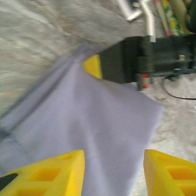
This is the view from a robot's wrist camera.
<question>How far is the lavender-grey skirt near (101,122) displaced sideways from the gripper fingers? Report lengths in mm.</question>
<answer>The side-to-side move that centers the gripper on the lavender-grey skirt near (101,122) is 18 millimetres to the left.</answer>
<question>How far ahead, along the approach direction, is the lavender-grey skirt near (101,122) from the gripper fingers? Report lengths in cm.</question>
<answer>In the gripper's forward direction, the gap from the tips to the lavender-grey skirt near (101,122) measures 13.7 centimetres.</answer>
